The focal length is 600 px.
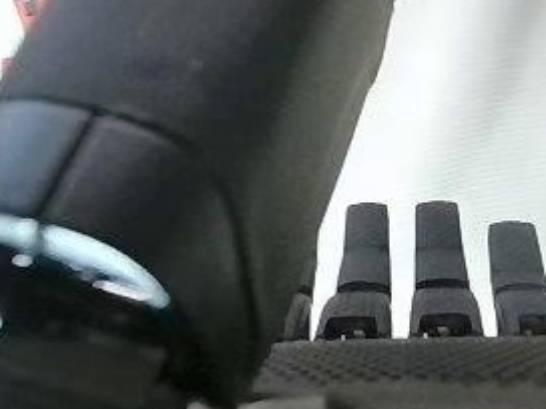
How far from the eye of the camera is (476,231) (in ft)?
1.340

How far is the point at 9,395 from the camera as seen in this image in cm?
5.3

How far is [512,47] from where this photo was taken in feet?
1.310

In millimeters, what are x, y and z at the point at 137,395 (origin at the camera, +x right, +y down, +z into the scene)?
(-11, 15, 52)

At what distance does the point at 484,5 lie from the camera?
400 millimetres

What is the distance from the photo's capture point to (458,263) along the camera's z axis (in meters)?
0.128

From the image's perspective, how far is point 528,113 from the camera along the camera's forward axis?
1.317ft

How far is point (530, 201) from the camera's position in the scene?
40.4 centimetres

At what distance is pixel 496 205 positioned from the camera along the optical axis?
40.5 cm

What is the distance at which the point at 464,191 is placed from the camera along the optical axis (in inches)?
16.05
